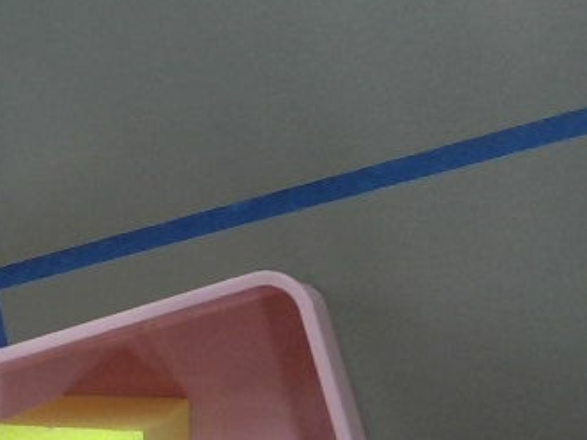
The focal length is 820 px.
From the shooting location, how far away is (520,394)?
0.33 m

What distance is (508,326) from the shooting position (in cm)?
33.5

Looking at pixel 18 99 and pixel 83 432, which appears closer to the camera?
pixel 83 432

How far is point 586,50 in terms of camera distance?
331mm

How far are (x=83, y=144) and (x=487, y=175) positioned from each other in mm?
172

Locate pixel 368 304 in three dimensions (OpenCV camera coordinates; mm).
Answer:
(30, 35, 342)

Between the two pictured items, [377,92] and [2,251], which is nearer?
[377,92]

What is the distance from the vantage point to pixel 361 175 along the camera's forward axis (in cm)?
34.3

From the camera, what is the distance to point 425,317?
1.112 ft

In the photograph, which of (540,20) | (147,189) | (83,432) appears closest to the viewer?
(83,432)

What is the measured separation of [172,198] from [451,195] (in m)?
0.12

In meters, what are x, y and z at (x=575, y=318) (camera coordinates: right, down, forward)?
(0.108, 0.038, 0.332)

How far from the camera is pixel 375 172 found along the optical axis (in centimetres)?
34.2

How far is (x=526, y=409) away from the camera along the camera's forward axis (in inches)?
13.16

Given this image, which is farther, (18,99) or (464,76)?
(18,99)

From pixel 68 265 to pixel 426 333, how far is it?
0.16 meters

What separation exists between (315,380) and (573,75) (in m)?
0.16

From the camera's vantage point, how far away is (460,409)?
1.107 feet

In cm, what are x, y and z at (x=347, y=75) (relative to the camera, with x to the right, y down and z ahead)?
(2.2, -6.0, 34.3)

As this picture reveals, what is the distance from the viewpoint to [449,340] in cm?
33.8

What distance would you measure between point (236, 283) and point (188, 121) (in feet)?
0.42

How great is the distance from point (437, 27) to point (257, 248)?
116 mm

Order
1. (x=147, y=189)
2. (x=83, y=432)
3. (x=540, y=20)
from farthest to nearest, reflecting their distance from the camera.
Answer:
(x=147, y=189) → (x=540, y=20) → (x=83, y=432)
